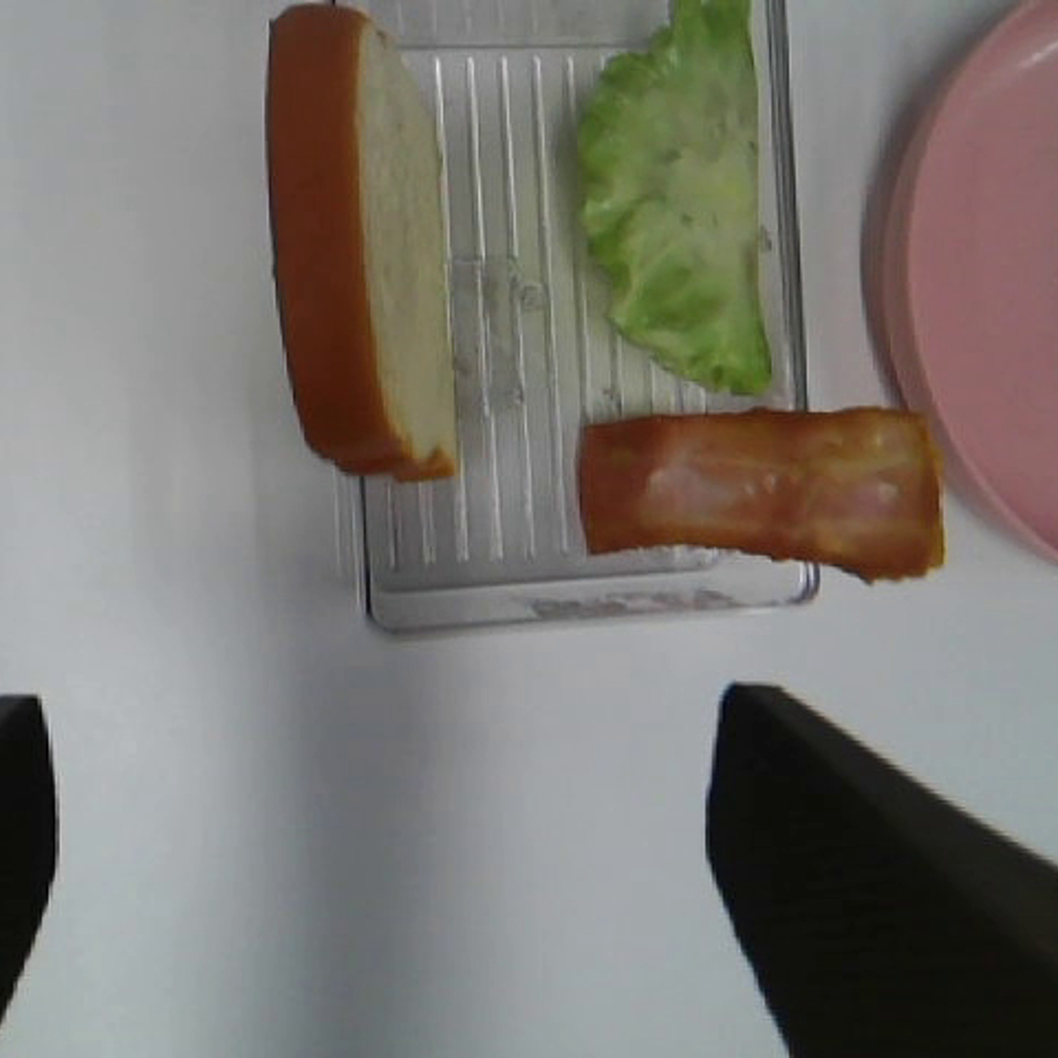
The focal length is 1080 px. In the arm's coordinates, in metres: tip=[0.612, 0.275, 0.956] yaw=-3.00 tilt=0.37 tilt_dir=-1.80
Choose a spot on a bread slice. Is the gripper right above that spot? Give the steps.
Bread slice: at (351, 137)
Spot straight below the gripper: (264, 562)
Offset right in the picture ≈ 0.009 m
Offset up in the picture ≈ 0.099 m
Picture right, in the arm's axes = (cos(yaw), sin(yaw)) = (cos(-3.00), sin(-3.00)) = (-0.990, -0.141)
Picture up, in the arm's axes = (-sin(yaw), cos(yaw)) = (0.141, -0.990)
Move = offset right * picture right + offset up * picture up = 0.009 * (-0.990, -0.141) + 0.099 * (0.141, -0.990) = (0.005, -0.099) m
Goal = tip + move = (0.612, 0.275) + (0.005, -0.099) = (0.617, 0.176) m
Distance to move = sqrt(0.005^2 + (-0.099)^2) = 0.099 m
Lined up (within 0.02 m)? 0.099 >= 0.02, so no
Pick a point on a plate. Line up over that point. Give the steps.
Plate: at (988, 214)
Spot straight below the gripper: (264, 562)
Offset right in the picture ≈ 0.243 m
Offset up in the picture ≈ 0.121 m
Picture right, in the arm's axes = (cos(yaw), sin(yaw)) = (cos(-3.00), sin(-3.00)) = (-0.990, -0.141)
Picture up, in the arm's axes = (-sin(yaw), cos(yaw)) = (0.141, -0.990)
Move = offset right * picture right + offset up * picture up = 0.243 * (-0.990, -0.141) + 0.121 * (0.141, -0.990) = (-0.224, -0.154) m
Goal = tip + move = (0.612, 0.275) + (-0.224, -0.154) = (0.388, 0.121) m
Distance to move = sqrt((-0.224)^2 + (-0.154)^2) = 0.272 m
Already lined up (within 0.02 m)? 0.272 >= 0.02, so no
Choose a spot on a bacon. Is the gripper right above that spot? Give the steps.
Bacon: at (816, 486)
Spot straight below the gripper: (264, 562)
Offset right in the picture ≈ 0.151 m
Offset up in the picture ≈ 0.029 m
Picture right, in the arm's axes = (cos(yaw), sin(yaw)) = (cos(-3.00), sin(-3.00)) = (-0.990, -0.141)
Picture up, in the arm's axes = (-sin(yaw), cos(yaw)) = (0.141, -0.990)
Move = offset right * picture right + offset up * picture up = 0.151 * (-0.990, -0.141) + 0.029 * (0.141, -0.990) = (-0.145, -0.050) m
Goal = tip + move = (0.612, 0.275) + (-0.145, -0.050) = (0.467, 0.225) m
Distance to move = sqrt((-0.145)^2 + (-0.050)^2) = 0.153 m
Lined up (within 0.02 m)? 0.153 >= 0.02, so no
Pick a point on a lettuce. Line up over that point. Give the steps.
Lettuce: at (671, 219)
Spot straight below the gripper: (264, 562)
Offset right in the picture ≈ 0.111 m
Offset up in the picture ≈ 0.103 m
Picture right, in the arm's axes = (cos(yaw), sin(yaw)) = (cos(-3.00), sin(-3.00)) = (-0.990, -0.141)
Picture up, in the arm's axes = (-sin(yaw), cos(yaw)) = (0.141, -0.990)
Move = offset right * picture right + offset up * picture up = 0.111 * (-0.990, -0.141) + 0.103 * (0.141, -0.990) = (-0.095, -0.118) m
Goal = tip + move = (0.612, 0.275) + (-0.095, -0.118) = (0.517, 0.157) m
Distance to move = sqrt((-0.095)^2 + (-0.118)^2) = 0.151 m
Already lined up (within 0.02 m)? 0.151 >= 0.02, so no
